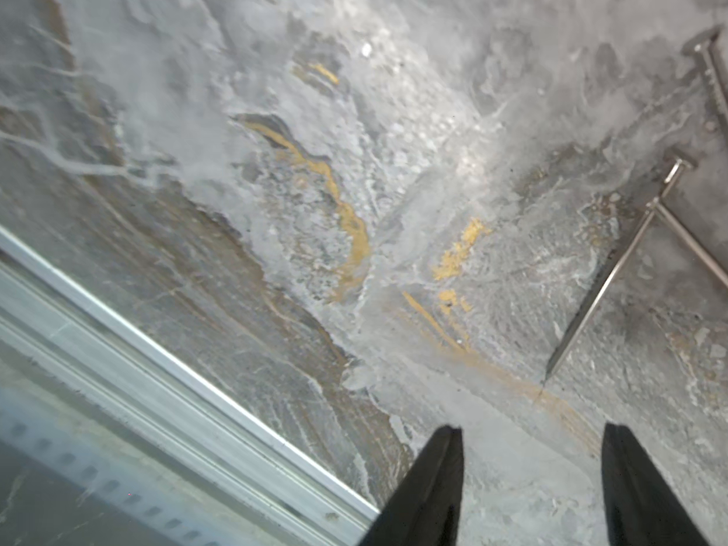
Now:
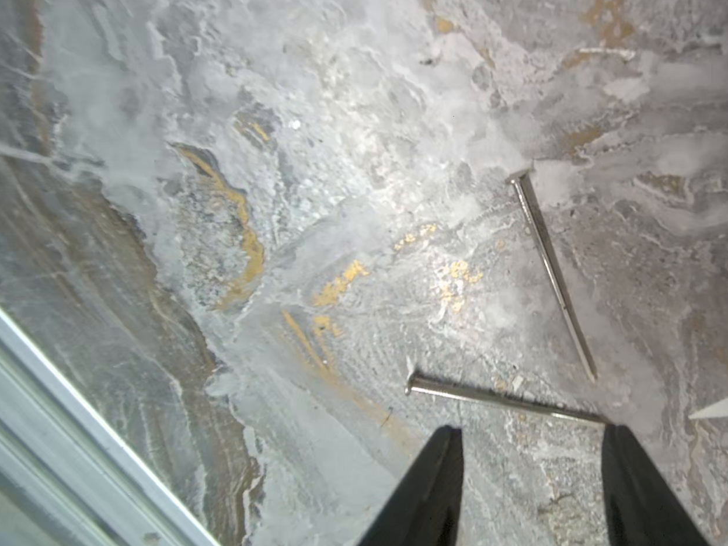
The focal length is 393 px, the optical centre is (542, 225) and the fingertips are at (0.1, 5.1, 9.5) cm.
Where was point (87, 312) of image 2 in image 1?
[213, 323]
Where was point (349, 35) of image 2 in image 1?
out of view
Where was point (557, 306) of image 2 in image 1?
out of view
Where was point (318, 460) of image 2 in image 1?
[471, 441]
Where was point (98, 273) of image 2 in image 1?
[209, 282]
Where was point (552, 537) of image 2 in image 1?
out of view
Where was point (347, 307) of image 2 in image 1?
[473, 276]
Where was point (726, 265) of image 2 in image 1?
out of view
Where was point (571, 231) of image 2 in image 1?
out of view
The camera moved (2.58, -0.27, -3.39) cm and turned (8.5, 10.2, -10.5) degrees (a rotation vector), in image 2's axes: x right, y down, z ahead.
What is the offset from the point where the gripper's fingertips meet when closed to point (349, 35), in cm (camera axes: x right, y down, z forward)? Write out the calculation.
Match in image 1: out of view, so can't triangulate
Depth ≈ 10.6 cm
Right of the camera ≈ -5.2 cm
Down from the camera ≈ -4.8 cm
From the fingertips = (right, down, depth) - fingertips = (-5.2, -4.8, 10.6) - (0.1, 5.1, 9.5) = (-5.3, -9.9, 1.1) cm
Would the fingertips close on that exact spot? no
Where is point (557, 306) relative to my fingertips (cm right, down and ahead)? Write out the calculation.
Match in image 1: out of view, so can't triangulate
Depth ≈ 12.9 cm
Right of the camera ≈ 0.5 cm
Down from the camera ≈ 2.5 cm
From the fingertips = (right, down, depth) - fingertips = (0.5, 2.5, 12.9) - (0.1, 5.1, 9.5) = (0.4, -2.6, 3.4) cm
Would the fingertips close on that exact spot? no
